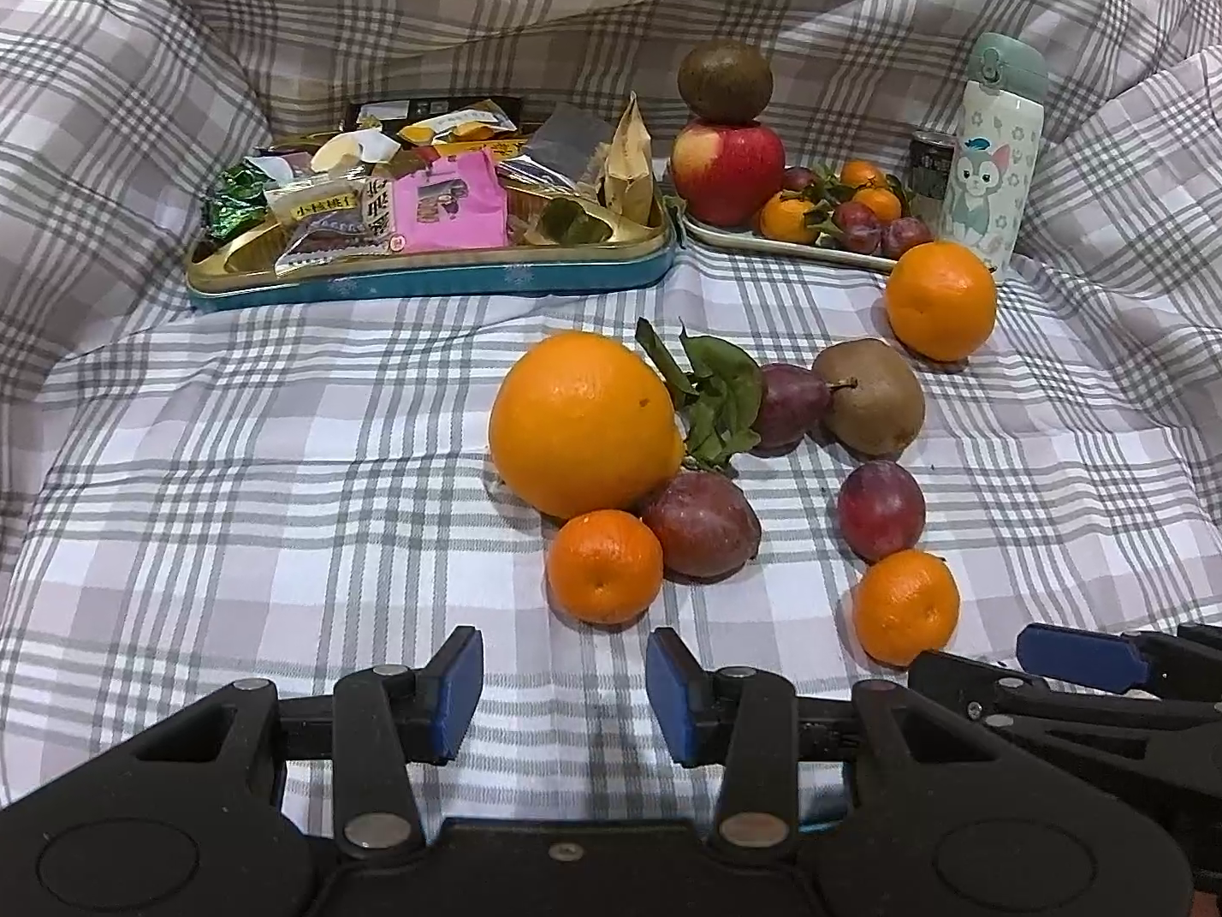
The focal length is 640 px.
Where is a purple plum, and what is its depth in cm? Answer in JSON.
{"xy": [700, 522], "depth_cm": 22.0}
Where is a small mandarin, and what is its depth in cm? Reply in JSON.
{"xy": [605, 567], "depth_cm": 20.7}
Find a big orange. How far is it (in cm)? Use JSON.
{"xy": [582, 423], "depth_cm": 21.2}
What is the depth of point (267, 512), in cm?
25.2
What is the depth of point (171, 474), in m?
0.263
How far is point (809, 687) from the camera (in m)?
0.211
